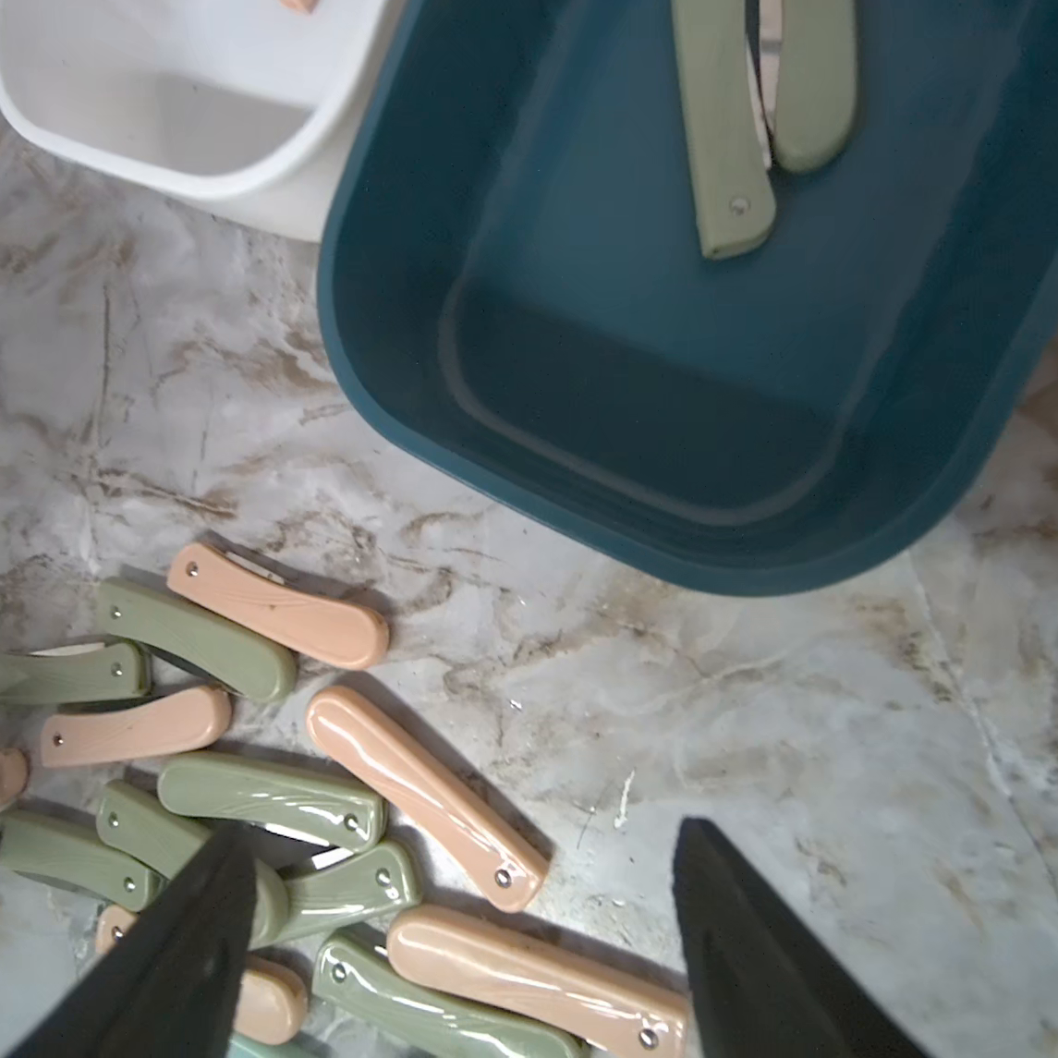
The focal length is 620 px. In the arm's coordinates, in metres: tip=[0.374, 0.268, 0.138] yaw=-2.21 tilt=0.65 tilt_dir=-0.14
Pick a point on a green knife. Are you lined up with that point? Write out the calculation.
Green knife: at (144, 613)
Going straight down, the gripper lands at: (592, 699)
Offset right in the image ≈ -0.181 m
Offset up in the image ≈ 0.021 m
Image right, in the arm's axes = (cos(yaw), sin(yaw)) = (cos(-2.21), sin(-2.21)) = (-0.597, -0.803)
Image up, in the arm's axes = (-sin(yaw), cos(yaw)) = (0.803, -0.597)
Move = offset right × image right + offset up × image up = -0.181 × (-0.597, -0.803) + 0.021 × (0.803, -0.597) = (0.125, 0.133) m
Goal = tip + move = (0.374, 0.268) + (0.125, 0.133) = (0.499, 0.401) m
Length of the move = √(0.125² + 0.133²) = 0.183 m
Lined up (within 0.02 m)? 0.183 ≥ 0.02, so no
